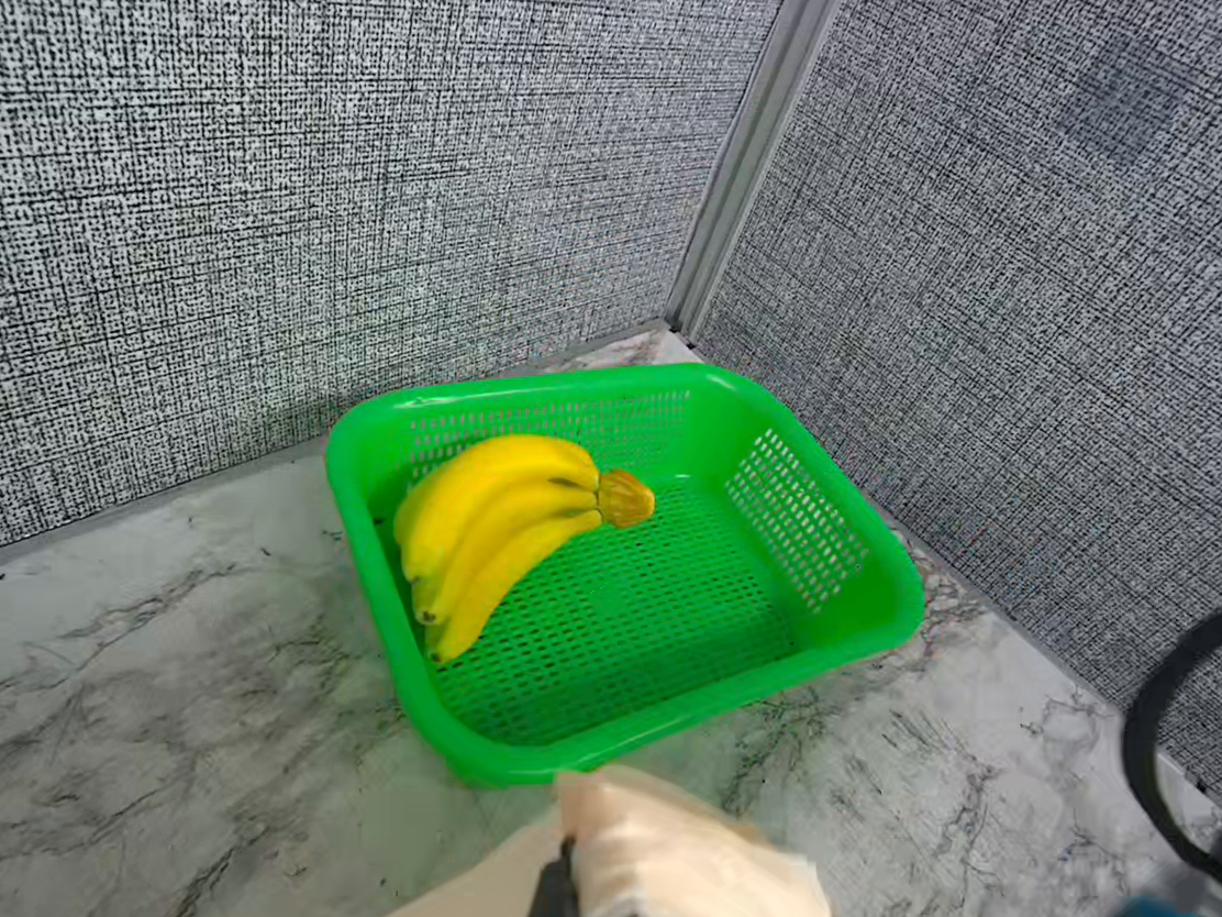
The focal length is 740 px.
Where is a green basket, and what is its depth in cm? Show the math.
Pixel: (670, 618)
Edge pixels: (572, 373), (688, 726)
Size in pixels = √((688 - 572)² + (726 - 373)²) = 372 px
True size ≈ 25.0 cm
Distance = focal length · true size / size in pixels = 740 · 25.0 / 372 = 49.7 cm
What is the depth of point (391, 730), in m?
0.436
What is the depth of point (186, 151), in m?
0.414
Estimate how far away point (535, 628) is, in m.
0.508
